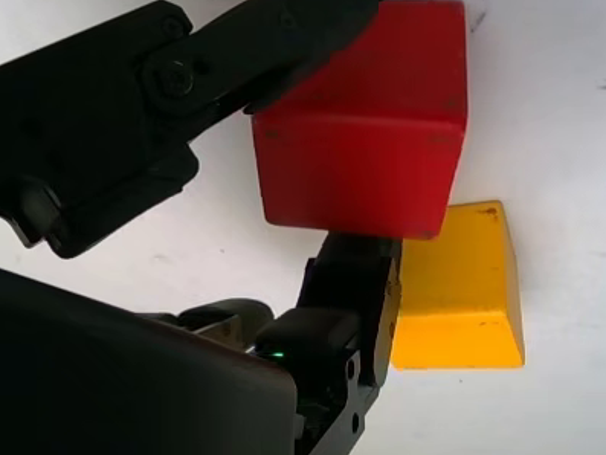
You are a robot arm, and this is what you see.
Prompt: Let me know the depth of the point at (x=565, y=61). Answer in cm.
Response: ~17.3 centimeters

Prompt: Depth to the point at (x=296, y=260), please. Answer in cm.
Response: ~28.4 centimeters

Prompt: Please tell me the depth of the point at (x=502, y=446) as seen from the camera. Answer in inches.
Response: ~18.6 inches

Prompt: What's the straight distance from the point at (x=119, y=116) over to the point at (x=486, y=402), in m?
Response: ~0.370 meters

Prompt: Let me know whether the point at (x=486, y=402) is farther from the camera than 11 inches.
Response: Yes

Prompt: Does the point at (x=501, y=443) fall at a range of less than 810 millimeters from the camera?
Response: Yes

